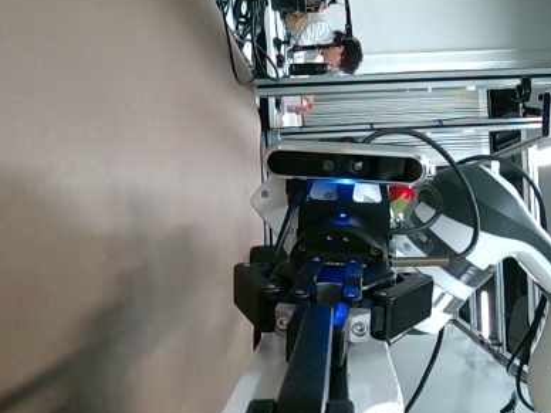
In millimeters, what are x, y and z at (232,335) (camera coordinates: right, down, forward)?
(-72, 220, 942)

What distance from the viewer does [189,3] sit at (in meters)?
0.765

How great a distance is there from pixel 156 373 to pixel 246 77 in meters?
0.845

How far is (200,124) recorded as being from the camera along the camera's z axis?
793mm

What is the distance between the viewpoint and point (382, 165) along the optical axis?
0.347 m

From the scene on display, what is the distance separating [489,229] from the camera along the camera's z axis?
52.3cm

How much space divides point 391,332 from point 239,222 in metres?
0.788

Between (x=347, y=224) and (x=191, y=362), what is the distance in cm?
41.7

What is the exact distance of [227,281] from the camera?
92.4 centimetres

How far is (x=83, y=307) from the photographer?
39.6 centimetres

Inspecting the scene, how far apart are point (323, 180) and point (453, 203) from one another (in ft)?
0.735

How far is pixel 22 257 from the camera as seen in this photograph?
322 millimetres

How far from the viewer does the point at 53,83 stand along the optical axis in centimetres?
37.0

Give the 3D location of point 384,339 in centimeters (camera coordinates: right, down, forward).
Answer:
(5.8, 7.1, 28.7)

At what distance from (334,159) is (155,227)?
0.270 m

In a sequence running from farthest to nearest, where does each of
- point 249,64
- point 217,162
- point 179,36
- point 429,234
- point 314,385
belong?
point 249,64 > point 217,162 > point 179,36 > point 429,234 > point 314,385

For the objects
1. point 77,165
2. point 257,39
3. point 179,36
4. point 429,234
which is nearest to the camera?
point 77,165

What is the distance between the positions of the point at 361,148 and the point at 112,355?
0.257 metres

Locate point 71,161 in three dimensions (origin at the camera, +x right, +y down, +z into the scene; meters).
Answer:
(-0.137, -0.031, 0.391)

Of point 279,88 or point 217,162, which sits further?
point 279,88

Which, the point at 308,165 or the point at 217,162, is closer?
the point at 308,165

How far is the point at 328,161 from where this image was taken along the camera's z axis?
350mm

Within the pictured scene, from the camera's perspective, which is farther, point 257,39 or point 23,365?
point 257,39
